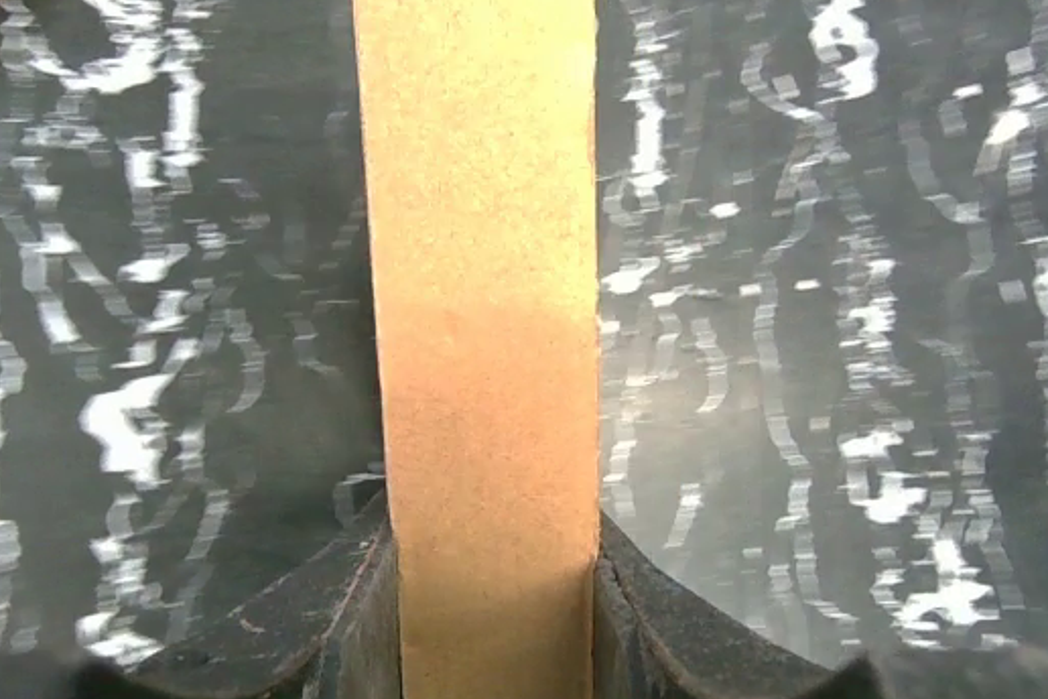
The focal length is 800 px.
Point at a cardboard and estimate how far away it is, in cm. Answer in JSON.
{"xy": [474, 17], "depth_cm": 10.3}
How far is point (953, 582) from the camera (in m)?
0.352
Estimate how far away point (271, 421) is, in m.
0.310
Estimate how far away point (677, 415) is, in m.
0.336
